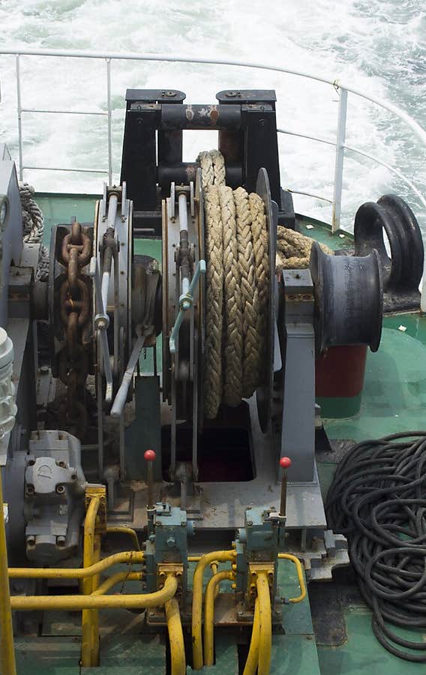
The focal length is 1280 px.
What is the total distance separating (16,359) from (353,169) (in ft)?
24.8

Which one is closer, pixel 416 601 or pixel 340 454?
pixel 416 601

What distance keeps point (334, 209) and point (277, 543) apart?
328 centimetres

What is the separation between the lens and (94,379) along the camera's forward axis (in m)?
5.35

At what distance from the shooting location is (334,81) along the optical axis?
6626 mm

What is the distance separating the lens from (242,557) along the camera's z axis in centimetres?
409

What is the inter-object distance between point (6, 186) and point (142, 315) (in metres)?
0.72

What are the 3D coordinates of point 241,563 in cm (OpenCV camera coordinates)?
(9, 73, 411)

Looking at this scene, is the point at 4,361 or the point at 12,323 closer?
the point at 4,361

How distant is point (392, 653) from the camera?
4393 millimetres

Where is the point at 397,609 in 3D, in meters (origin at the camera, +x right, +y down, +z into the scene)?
(0.66, 0.97, 4.55)

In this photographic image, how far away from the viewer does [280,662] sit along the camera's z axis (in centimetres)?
414

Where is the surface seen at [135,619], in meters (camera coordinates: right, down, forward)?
(-0.26, 0.95, 4.28)

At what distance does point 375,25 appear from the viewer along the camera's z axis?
1449cm

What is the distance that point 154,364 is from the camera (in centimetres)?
492

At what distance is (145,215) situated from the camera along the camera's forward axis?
630 centimetres

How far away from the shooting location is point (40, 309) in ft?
15.4

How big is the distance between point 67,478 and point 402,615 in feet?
4.21

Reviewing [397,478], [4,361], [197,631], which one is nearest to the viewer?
[4,361]

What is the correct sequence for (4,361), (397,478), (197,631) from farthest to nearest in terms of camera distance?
1. (397,478)
2. (197,631)
3. (4,361)

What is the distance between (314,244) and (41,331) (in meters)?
1.42

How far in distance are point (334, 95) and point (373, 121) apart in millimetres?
659
